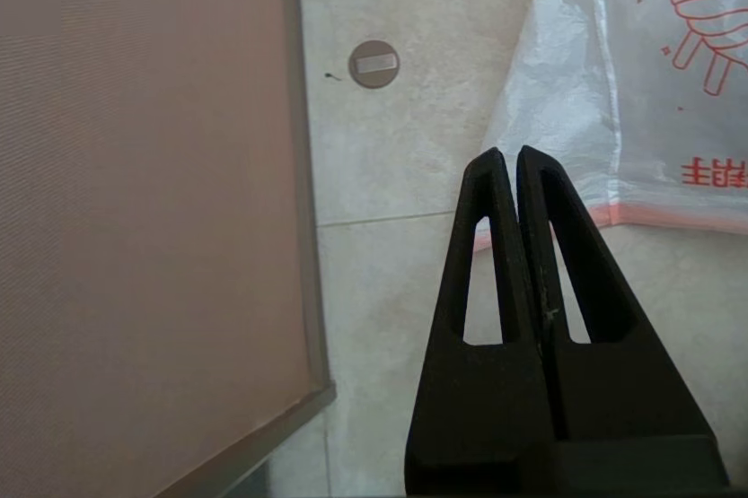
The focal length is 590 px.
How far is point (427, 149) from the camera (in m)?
0.675
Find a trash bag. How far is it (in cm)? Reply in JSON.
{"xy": [653, 94], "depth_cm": 57.6}
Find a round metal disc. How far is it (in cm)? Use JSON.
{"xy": [374, 63], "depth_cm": 69.7}
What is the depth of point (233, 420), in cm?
42.3
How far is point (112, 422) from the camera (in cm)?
30.1
